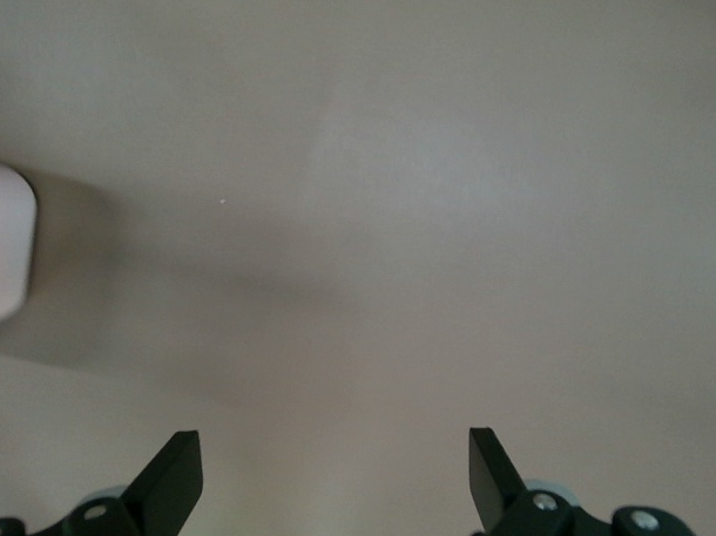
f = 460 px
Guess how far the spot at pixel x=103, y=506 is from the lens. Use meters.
0.11
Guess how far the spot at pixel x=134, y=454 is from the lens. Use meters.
0.64
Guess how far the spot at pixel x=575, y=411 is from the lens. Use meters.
0.63
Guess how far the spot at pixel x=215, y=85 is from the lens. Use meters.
0.55
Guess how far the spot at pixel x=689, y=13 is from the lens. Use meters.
0.54
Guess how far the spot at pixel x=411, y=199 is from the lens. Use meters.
0.58
